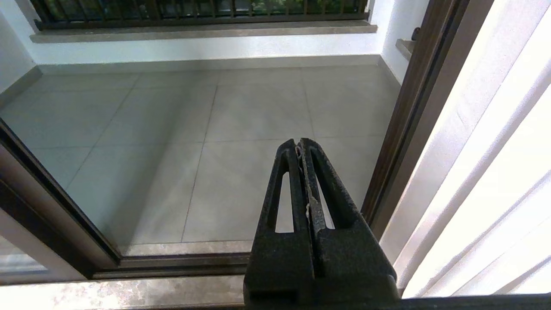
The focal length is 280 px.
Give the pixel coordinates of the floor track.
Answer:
[172,263]

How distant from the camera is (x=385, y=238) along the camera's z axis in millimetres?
1155
